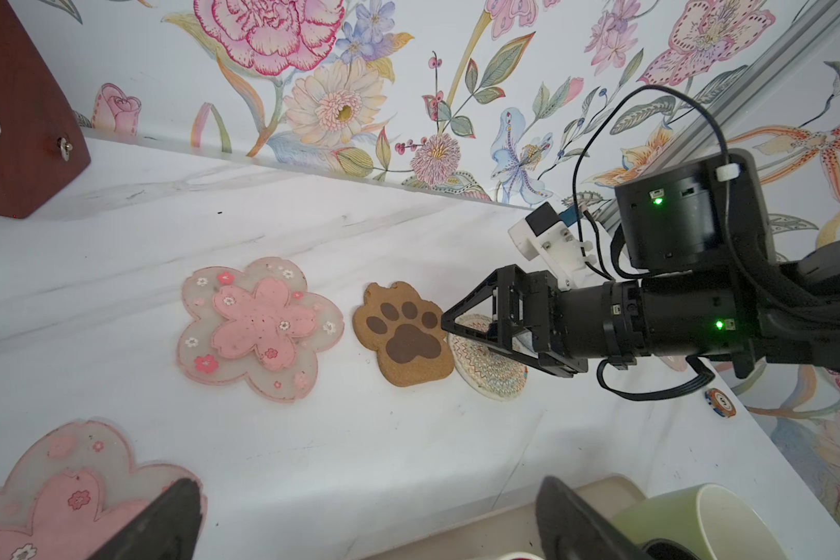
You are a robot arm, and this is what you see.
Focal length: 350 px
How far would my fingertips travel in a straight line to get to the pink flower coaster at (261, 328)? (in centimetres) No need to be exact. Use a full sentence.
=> The pink flower coaster at (261, 328) sits 26 centimetres from the gripper's fingertips.
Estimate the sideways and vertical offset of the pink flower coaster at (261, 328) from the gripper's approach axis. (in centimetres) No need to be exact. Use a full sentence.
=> To center the pink flower coaster at (261, 328) on the tool axis, the gripper moves 10 centimetres to the left and 8 centimetres down.
